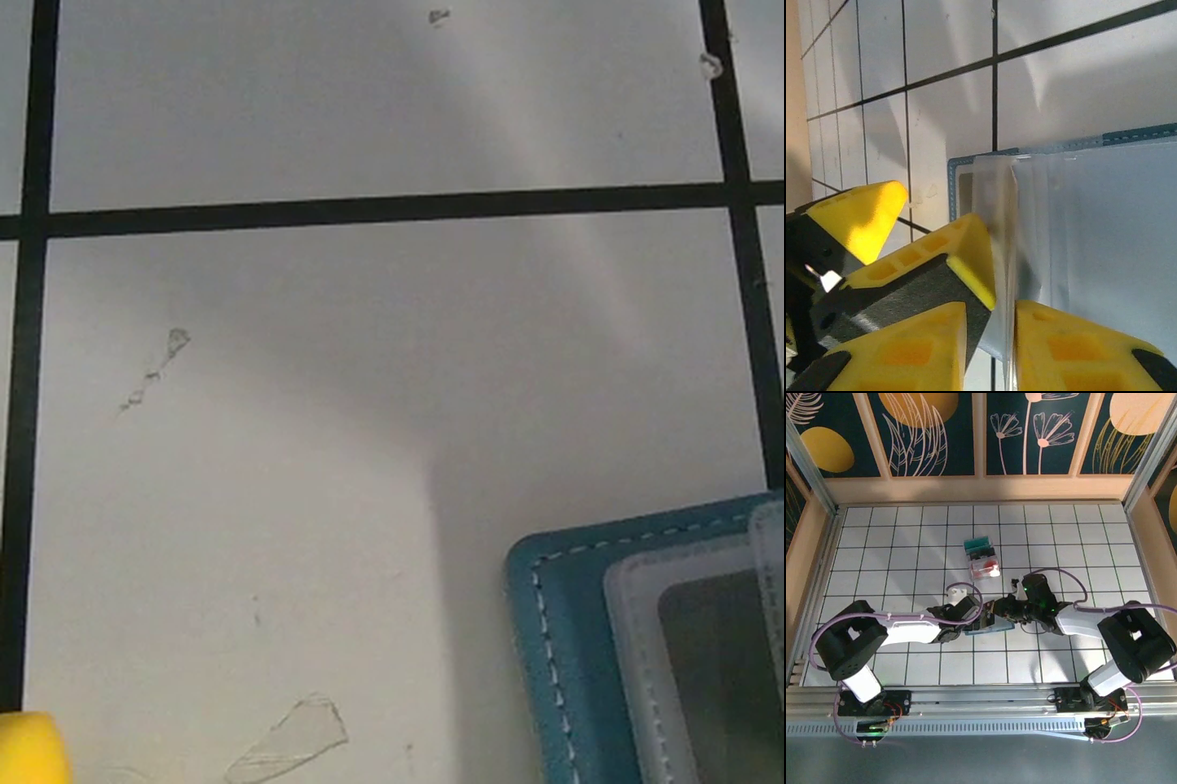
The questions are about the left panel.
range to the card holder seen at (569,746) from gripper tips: 11 millimetres.
